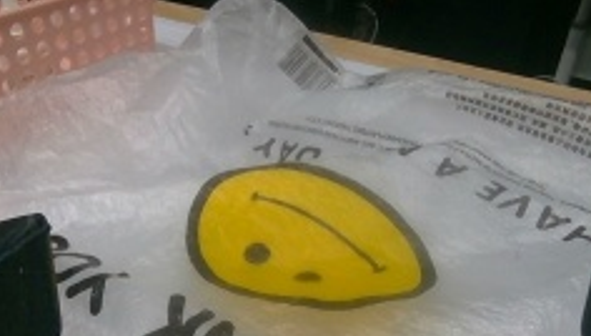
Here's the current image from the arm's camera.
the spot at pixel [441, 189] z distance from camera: 27 cm.
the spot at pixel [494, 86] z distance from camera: 30 cm.
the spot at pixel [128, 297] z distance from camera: 23 cm.
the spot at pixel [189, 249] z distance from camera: 25 cm.
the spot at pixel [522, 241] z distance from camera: 26 cm.
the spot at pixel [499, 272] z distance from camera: 25 cm.
